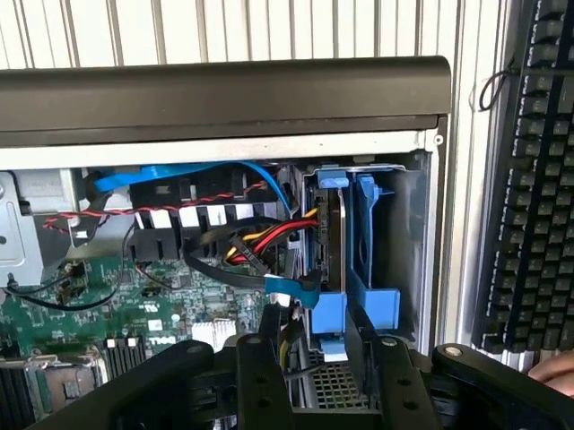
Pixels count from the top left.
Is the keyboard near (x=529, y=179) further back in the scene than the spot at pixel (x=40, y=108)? yes
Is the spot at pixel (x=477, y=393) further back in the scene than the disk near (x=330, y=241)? no
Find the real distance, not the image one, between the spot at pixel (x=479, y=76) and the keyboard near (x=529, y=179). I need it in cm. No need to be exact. Roughly 11cm.
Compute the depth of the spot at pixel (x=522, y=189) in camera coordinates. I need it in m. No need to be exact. Estimated at 0.34m.
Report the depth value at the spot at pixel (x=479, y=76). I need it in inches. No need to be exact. Close to 14in.
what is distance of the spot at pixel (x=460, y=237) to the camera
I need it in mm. It's 385mm away.
